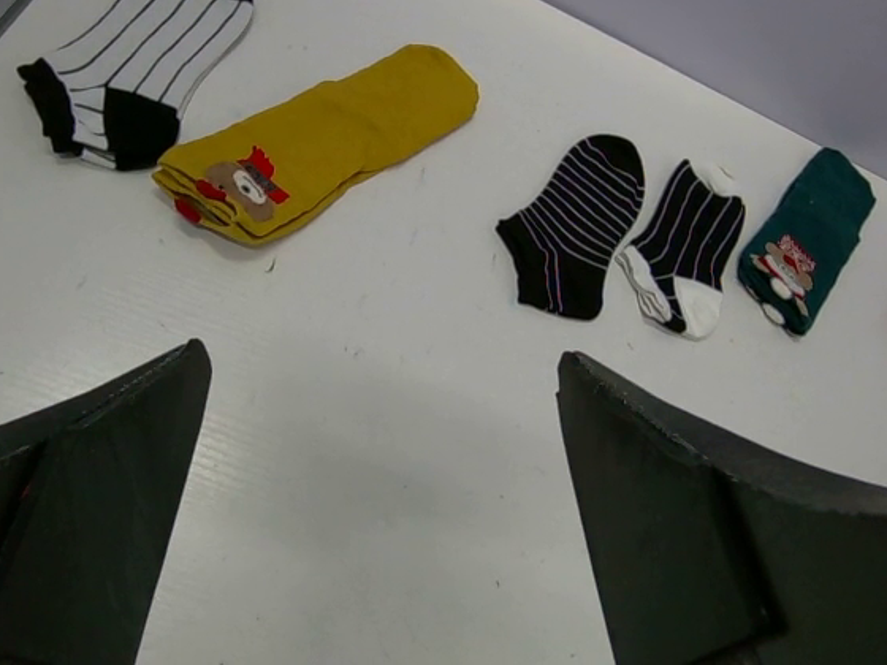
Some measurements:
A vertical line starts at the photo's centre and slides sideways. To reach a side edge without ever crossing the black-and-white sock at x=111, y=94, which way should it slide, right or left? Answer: right
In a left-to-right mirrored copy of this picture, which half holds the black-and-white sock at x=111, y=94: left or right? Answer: right
